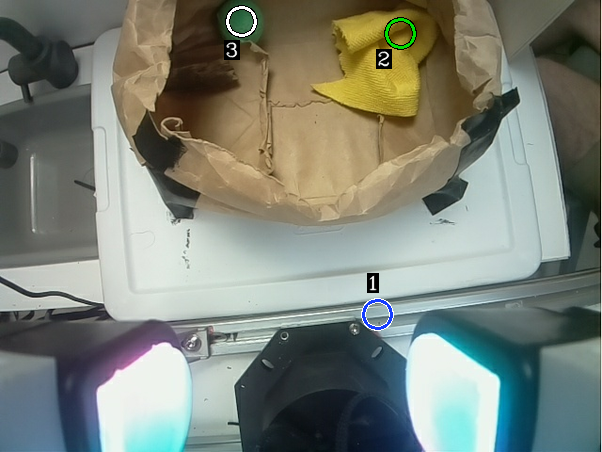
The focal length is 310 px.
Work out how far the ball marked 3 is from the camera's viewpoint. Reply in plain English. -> Measured from the camera, the ball marked 3 is 26.0cm away.
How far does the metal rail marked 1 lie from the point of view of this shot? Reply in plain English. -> The distance from the camera to the metal rail marked 1 is 27.2cm.
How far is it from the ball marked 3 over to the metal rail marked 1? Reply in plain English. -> distance from the ball marked 3 to the metal rail marked 1 is roughly 28.2cm
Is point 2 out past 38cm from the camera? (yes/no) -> No.
